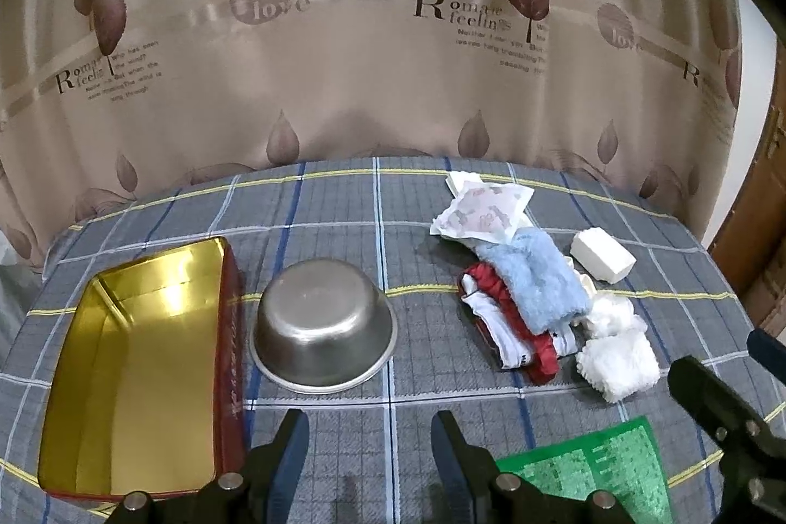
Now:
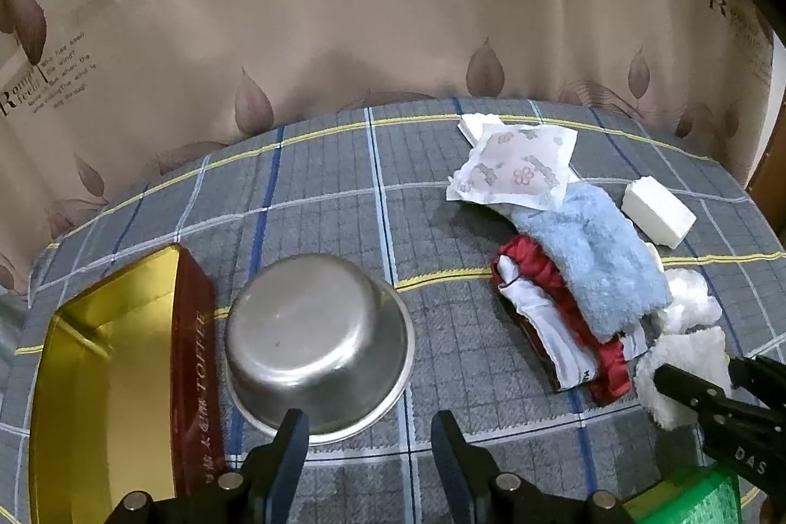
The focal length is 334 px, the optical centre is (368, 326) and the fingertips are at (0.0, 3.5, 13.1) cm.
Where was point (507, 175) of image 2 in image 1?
[475, 219]
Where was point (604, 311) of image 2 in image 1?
[535, 312]
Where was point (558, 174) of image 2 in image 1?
[511, 219]
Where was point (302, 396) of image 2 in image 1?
[315, 352]
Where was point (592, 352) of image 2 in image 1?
[529, 344]
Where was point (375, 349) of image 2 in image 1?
[369, 330]
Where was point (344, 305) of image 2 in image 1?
[352, 294]
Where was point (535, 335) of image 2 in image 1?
[486, 330]
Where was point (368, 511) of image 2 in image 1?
[356, 445]
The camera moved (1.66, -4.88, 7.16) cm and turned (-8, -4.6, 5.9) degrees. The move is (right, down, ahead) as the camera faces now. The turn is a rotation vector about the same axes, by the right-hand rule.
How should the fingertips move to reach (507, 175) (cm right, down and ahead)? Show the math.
In image 1: (475, 219)
Lens distortion: too large to triangulate
Estimated depth ~ 19.1 cm
Right of the camera ~ 9.2 cm
Down from the camera ~ -10.0 cm
Offset = (right, down, depth) - fingertips = (9.2, -10.0, 19.1) - (0.0, 3.5, 13.1) = (9.2, -13.5, 6.0) cm
Between the fingers? no
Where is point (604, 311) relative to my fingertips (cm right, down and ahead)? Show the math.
In image 1: (535, 312)
Lens distortion: noticeable, but triangulation still works here
Corrected for the turn = (535, 312) rotated by (8, 4.6, -5.9) degrees = (569, 243)
Parallax in y = 243 - 311 = -68 px
Pixels from centre = 243 - 326 = -83 px
Depth = (focal length * move down - pixels from centre * move ahead) / parallax = (334 * (-4.88) - (-83) * 7.16) / (-68) = (-1629.92 - (-594.28)) / (-68) = -1035.64 / (-68) = 15.2 cm
Right of the camera ~ 13.1 cm
Down from the camera ~ -0.8 cm
Offset = (right, down, depth) - fingertips = (13.1, -0.8, 15.2) - (0.0, 3.5, 13.1) = (13.1, -4.3, 2.1) cm
Between the fingers? no
